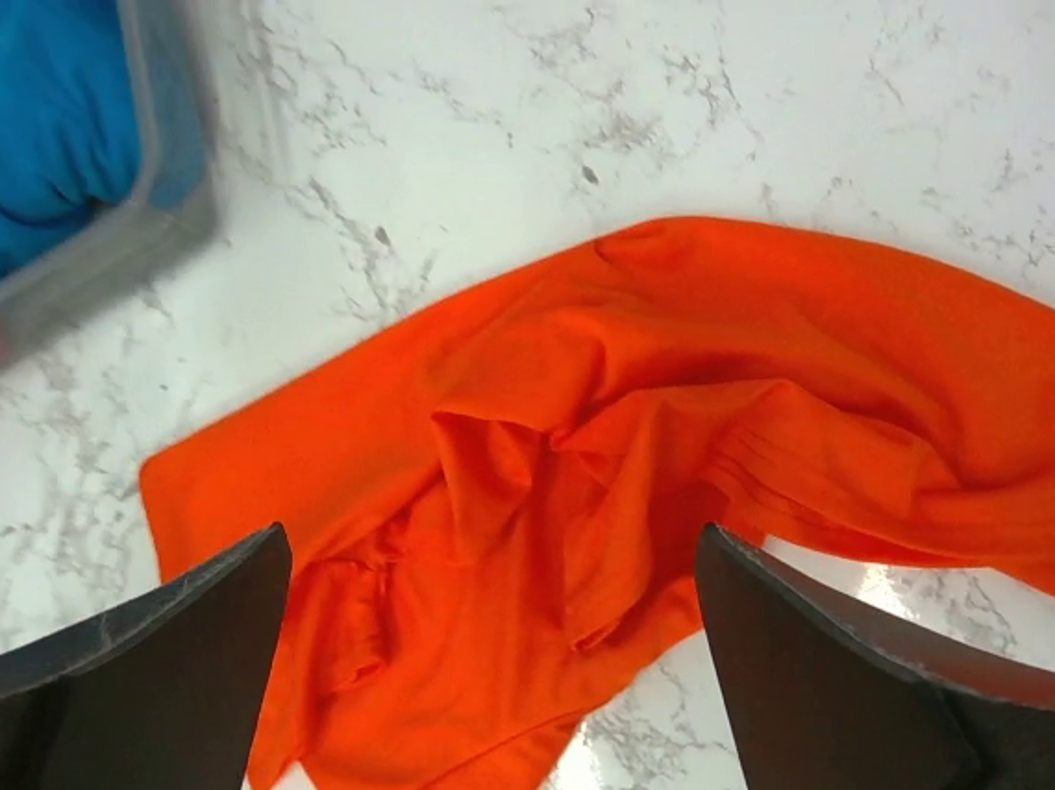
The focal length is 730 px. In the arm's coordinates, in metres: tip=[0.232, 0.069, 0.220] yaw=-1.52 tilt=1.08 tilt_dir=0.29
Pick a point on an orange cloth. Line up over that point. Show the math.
Orange cloth: pixel (495, 481)
Going straight down, the gripper lands at: (654, 555)
Gap right in the picture ≈ -0.079 m
Gap up in the picture ≈ 0.037 m
Picture right, in the arm's axes = (cos(yaw), sin(yaw)) = (cos(-1.52), sin(-1.52)) = (0.051, -0.999)
Picture up, in the arm's axes = (-sin(yaw), cos(yaw)) = (0.999, 0.051)
Move = gap right * picture right + gap up * picture up = -0.079 * (0.051, -0.999) + 0.037 * (0.999, 0.051) = (0.033, 0.081) m
Goal = tip + move = (0.232, 0.069) + (0.033, 0.081) = (0.265, 0.150) m
Length of the move = sqrt(0.033^2 + 0.081^2) = 0.087 m
Lined up to begin with (within 0.02 m)? 0.087 >= 0.02, so no
